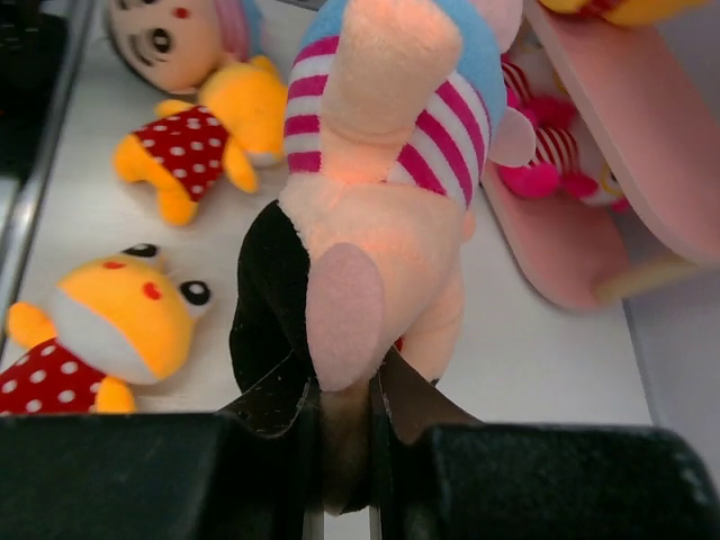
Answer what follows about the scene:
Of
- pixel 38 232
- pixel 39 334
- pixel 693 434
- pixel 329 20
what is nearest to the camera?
pixel 329 20

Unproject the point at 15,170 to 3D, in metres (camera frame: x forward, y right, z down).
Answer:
(0.406, -0.321, -0.096)

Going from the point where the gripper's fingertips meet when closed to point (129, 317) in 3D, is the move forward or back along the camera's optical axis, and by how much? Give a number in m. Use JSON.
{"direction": "forward", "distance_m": 0.171}

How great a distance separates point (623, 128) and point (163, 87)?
1.525 ft

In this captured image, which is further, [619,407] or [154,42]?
[619,407]

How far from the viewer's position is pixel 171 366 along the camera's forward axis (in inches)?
13.52

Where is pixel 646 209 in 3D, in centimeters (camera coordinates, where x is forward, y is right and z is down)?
(40.1, 26.3, -5.9)

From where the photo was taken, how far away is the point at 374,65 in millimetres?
99

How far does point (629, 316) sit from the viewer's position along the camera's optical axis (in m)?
0.616

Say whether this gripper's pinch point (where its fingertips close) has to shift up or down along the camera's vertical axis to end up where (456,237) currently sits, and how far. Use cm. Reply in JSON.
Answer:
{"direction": "up", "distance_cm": 3.1}

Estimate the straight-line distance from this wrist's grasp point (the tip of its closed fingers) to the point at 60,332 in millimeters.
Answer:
275

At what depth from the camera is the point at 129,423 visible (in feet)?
0.112

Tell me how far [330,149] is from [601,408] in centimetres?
55.2

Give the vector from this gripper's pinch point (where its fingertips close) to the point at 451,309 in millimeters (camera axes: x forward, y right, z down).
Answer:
(1, 35, -8)

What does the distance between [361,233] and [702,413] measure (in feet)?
2.026

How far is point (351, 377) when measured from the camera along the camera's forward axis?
0.098m

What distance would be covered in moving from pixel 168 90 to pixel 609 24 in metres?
0.481

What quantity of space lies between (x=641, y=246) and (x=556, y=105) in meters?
0.227

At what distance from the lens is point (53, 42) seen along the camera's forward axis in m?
0.460

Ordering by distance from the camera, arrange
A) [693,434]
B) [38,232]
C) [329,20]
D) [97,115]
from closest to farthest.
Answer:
[329,20] < [38,232] < [97,115] < [693,434]

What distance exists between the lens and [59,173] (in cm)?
42.5

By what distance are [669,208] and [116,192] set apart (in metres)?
0.529

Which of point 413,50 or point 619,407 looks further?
point 619,407

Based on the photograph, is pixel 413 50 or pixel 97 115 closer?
pixel 413 50

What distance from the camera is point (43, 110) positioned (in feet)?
1.430

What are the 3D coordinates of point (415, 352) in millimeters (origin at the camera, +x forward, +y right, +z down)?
(151, 19, 27)

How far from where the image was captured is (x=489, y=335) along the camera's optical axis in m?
0.519
